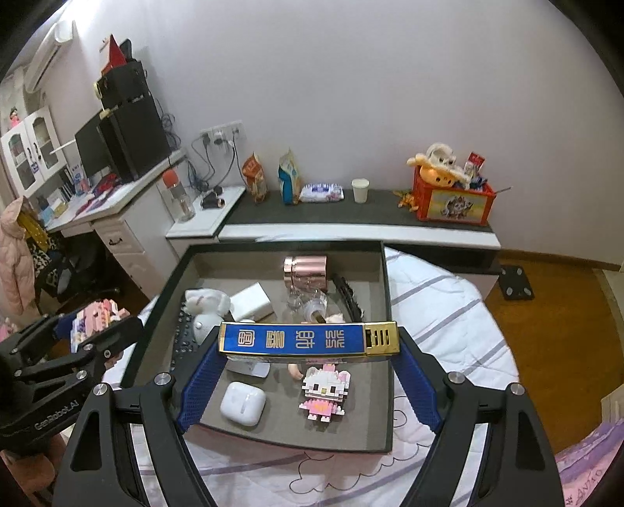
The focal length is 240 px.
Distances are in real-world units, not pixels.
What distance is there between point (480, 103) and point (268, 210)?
1.097 m

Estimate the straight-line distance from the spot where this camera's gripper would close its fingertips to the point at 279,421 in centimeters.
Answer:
14.2

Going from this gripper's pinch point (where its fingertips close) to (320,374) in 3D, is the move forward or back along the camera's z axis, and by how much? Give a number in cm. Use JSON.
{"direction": "forward", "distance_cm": 8.1}

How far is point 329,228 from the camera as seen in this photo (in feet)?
2.981

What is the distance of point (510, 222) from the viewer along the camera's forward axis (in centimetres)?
99.3

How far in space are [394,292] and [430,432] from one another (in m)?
0.180

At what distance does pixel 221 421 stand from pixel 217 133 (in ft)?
3.844

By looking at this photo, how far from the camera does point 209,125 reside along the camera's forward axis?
967 mm

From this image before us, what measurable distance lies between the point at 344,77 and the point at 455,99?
1.561 ft

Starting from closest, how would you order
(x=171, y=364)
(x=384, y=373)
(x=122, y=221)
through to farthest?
(x=384, y=373) < (x=171, y=364) < (x=122, y=221)

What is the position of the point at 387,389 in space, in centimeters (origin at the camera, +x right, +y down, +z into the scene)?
(6.9, 10.4, 17.9)

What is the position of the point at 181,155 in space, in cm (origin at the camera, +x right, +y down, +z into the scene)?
(-66.7, -59.4, 105.4)

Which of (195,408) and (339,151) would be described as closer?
(195,408)

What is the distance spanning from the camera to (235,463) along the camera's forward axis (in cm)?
17.6

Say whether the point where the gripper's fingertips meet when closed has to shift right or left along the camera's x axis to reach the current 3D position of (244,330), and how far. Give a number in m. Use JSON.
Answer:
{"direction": "left", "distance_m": 0.027}

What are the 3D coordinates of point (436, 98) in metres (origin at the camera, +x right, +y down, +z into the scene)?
(0.528, -0.694, 0.700)

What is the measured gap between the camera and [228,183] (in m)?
1.196

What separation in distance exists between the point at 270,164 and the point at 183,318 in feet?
3.218

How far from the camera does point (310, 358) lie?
0.090 m

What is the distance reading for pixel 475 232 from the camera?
79.1cm

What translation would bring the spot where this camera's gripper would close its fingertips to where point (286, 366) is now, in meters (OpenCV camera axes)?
(-0.025, 0.072, 0.118)

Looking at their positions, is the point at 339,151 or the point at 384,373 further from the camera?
the point at 339,151

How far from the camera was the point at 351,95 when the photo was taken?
787 millimetres

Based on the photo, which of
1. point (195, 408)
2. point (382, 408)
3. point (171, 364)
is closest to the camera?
point (195, 408)

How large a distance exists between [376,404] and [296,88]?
1.070 meters

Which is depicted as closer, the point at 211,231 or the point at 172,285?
the point at 172,285

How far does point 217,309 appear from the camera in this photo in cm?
26.2
